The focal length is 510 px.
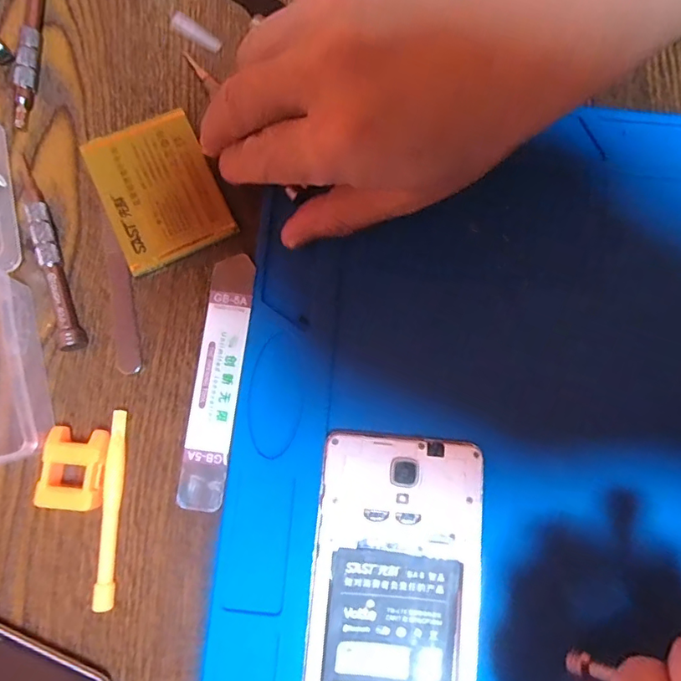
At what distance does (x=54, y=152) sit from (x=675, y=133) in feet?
1.038

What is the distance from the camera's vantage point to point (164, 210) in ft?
0.816

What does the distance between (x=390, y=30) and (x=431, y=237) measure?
3.81 inches

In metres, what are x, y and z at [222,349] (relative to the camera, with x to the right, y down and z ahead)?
(-0.055, 0.004, 0.239)

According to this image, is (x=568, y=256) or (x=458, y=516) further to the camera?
(x=568, y=256)

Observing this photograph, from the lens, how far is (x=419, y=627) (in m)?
0.216

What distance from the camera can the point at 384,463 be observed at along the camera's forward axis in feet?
0.728

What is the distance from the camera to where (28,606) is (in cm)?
22.2

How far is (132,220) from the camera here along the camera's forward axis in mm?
248

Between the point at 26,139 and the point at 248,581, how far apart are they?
244 millimetres

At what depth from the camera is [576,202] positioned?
25.2 cm

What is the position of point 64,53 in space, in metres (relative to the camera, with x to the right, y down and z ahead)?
(-0.146, -0.152, 0.270)

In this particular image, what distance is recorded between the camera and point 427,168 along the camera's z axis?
19.2 centimetres

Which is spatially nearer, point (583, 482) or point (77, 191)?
point (583, 482)

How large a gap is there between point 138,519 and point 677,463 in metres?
0.244

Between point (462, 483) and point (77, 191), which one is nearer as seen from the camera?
point (462, 483)

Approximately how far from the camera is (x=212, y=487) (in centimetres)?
23.1

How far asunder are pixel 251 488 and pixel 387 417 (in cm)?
6.9

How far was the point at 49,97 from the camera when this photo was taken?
0.265 m

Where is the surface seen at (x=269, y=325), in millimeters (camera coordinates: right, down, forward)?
(-33, -7, 242)

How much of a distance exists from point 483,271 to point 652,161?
0.352ft
